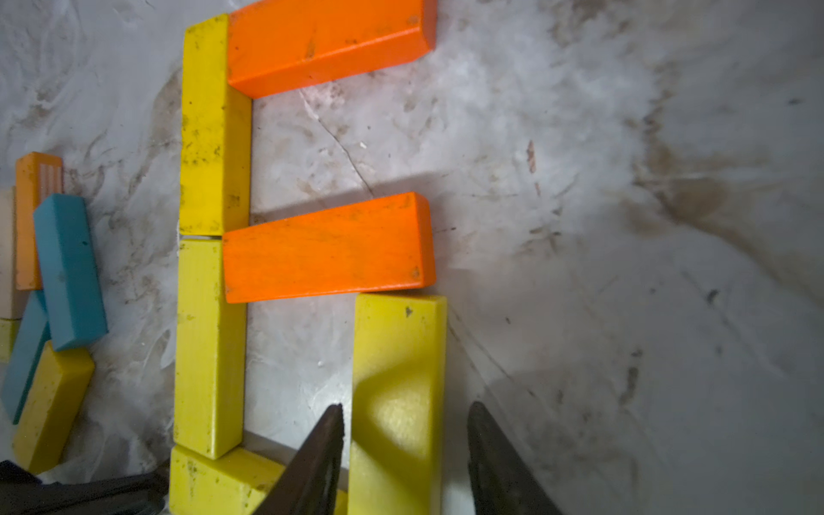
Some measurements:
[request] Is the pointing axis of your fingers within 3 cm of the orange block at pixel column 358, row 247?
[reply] no
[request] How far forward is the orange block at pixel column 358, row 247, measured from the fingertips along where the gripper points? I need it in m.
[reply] 0.025 m
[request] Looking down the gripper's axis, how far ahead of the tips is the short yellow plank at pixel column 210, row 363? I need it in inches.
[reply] 1.1 in
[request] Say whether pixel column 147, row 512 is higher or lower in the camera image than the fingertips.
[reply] lower
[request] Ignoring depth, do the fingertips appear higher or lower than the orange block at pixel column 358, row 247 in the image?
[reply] lower
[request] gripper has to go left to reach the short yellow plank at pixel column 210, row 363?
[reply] yes
